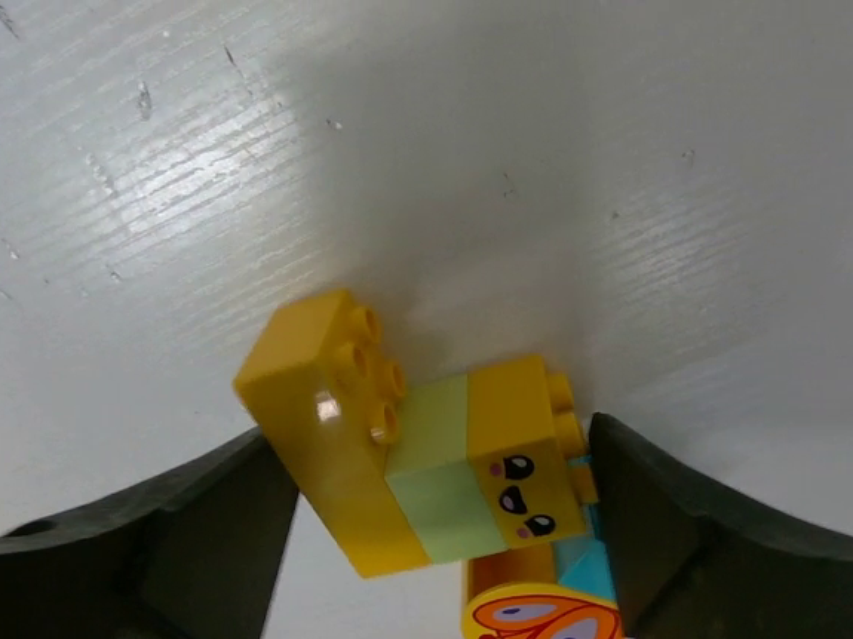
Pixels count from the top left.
(1) Say the depth of the rectangular light green brick at [430, 478].
[a] 0.12 meters
[b] 0.18 meters
Solution: [a] 0.12 meters
